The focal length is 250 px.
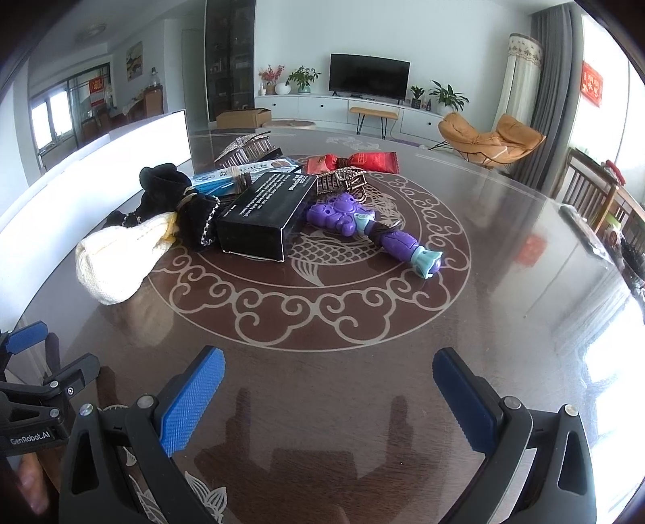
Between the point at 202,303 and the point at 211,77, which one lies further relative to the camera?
the point at 211,77

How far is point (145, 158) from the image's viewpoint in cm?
28.2

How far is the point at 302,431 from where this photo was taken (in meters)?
0.110

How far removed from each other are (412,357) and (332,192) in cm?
20.2

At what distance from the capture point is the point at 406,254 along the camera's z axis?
0.187m

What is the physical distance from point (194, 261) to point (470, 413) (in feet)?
0.700

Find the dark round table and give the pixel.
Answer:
(504, 282)

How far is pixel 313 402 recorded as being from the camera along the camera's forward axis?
121mm

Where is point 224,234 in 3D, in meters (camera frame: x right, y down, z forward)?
(-0.080, -0.032, 0.179)

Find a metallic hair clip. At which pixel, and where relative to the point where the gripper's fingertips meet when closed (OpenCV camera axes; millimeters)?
(343, 181), offset (16, -136, 119)

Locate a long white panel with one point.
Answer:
(101, 169)

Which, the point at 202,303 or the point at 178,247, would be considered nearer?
the point at 202,303

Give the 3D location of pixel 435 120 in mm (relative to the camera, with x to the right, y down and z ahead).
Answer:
(1151, -1665, 2075)

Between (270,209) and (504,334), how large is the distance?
207 millimetres

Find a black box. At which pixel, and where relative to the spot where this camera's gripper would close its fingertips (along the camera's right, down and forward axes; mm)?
[268,214], offset (-45, -83, 47)

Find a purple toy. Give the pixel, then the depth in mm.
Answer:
(363, 226), 207 mm

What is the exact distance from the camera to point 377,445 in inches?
4.13

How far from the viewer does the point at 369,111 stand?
210.2 centimetres

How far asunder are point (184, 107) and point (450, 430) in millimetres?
5097

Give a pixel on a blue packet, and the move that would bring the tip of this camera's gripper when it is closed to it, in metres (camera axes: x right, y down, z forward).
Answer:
(226,175), offset (-0.118, -0.152, 0.123)

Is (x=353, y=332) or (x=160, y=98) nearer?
(x=353, y=332)

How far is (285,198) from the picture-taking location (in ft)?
0.641

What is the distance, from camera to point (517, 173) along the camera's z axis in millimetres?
1812
